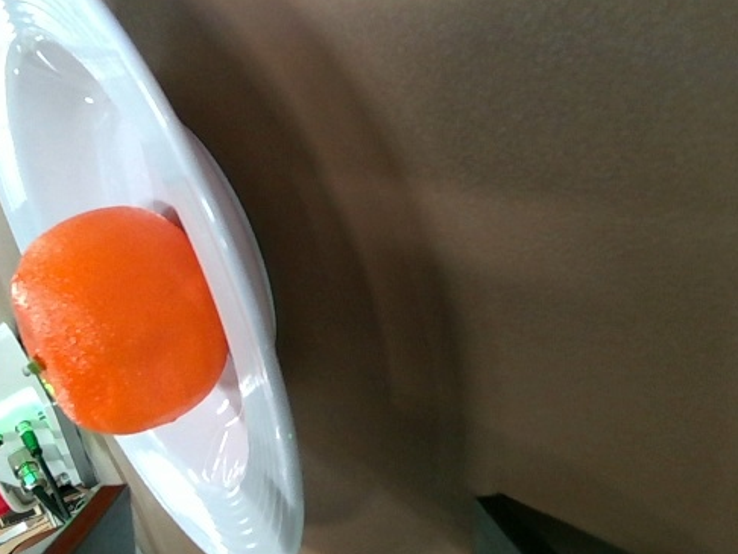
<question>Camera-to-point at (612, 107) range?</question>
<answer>approximately 8.4 centimetres</answer>
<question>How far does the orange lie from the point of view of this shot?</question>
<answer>approximately 16.7 centimetres</answer>
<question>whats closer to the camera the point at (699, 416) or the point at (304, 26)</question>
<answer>the point at (699, 416)</answer>
